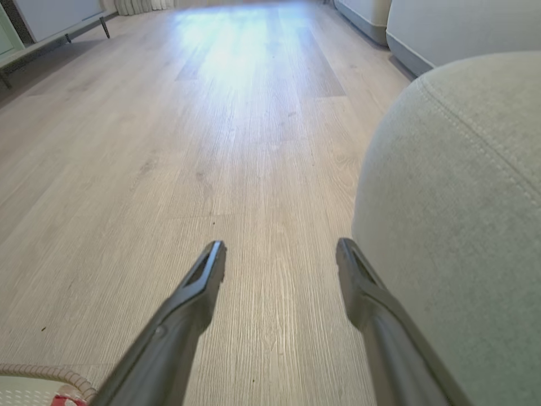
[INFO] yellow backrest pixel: Yellow backrest not visible
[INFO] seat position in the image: column 509, row 198
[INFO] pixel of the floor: column 172, row 141
